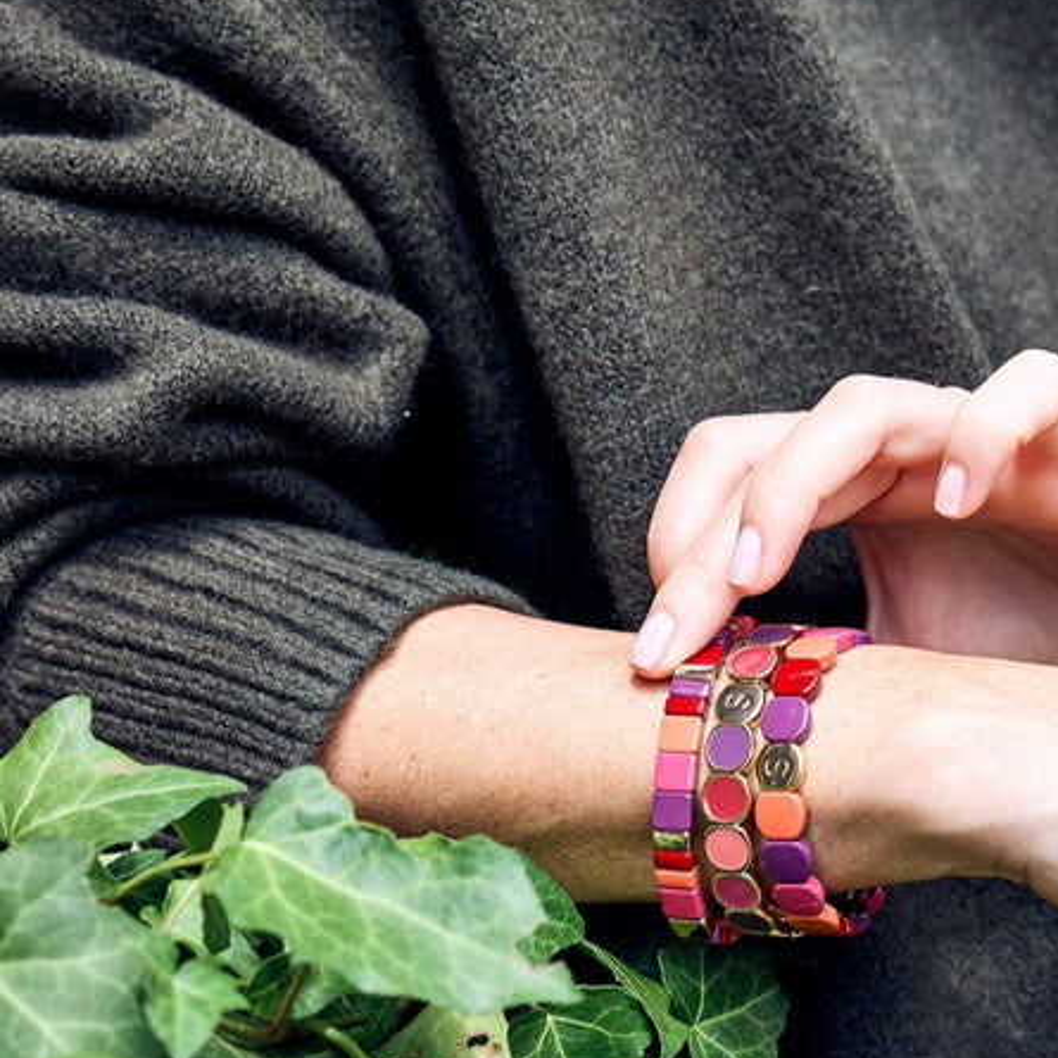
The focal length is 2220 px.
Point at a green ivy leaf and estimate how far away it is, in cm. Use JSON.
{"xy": [388, 902], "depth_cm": 37.3}
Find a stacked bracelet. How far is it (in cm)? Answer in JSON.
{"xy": [747, 790], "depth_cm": 46.4}
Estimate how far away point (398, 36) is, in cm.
54.7
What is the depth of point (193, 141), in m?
0.497
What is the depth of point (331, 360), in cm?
53.2
